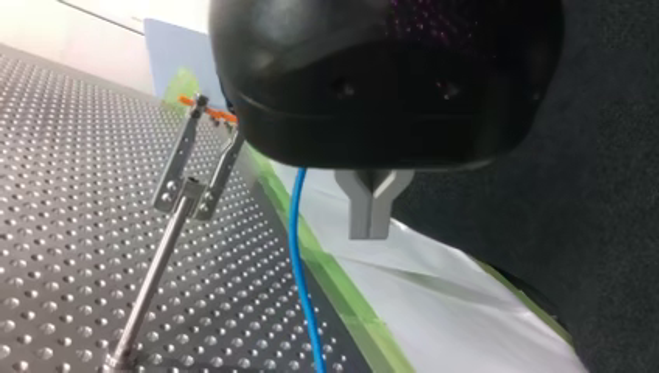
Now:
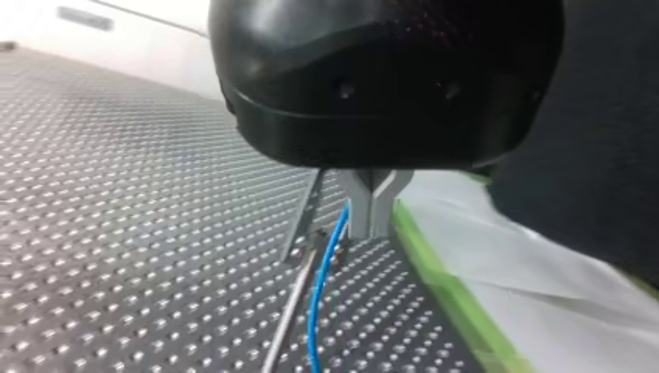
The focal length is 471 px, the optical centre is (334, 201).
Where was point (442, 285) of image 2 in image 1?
[315, 260]
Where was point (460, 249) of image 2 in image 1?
[335, 232]
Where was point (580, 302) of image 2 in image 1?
[435, 279]
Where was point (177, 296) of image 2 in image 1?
[38, 258]
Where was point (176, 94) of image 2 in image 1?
[43, 65]
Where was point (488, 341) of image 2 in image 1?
[353, 307]
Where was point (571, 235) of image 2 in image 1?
[432, 226]
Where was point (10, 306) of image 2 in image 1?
out of view
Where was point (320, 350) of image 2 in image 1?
[192, 311]
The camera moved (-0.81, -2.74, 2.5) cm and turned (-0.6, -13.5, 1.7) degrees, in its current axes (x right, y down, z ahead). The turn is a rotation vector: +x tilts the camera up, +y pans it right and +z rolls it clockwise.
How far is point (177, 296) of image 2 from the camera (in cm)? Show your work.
Match in image 1: (38, 258)
Lens distortion: small
Corrected for the turn = (38, 258) rotated by (0.6, 13.5, -1.7) degrees = (177, 253)
Parallax in y = 253 − 296 = -43 px
Pixels from centre = 253 − 201 = 52 px
Depth = (focal length × move down − pixels from centre × move ahead) ÷ parallax = (471 × (-2.74) − 52 × 2.5) ÷ (-43) = (-1290.54 − 130) ÷ (-43) = -1420.54 ÷ (-43) = 33.0 cm
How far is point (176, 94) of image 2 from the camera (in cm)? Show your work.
Match in image 1: (43, 65)
Lens distortion: small
Corrected for the turn = (43, 65) rotated by (0.6, 13.5, -1.7) degrees = (175, 81)
Parallax in y = 81 − 94 = -13 px
Pixels from centre = 81 − 201 = -120 px
Depth = (focal length × move down − pixels from centre × move ahead) ÷ parallax = (471 × (-2.74) − (-120) × 2.5) ÷ (-13) = (-1290.54 − (-300)) ÷ (-13) = -990.54 ÷ (-13) = 76.2 cm
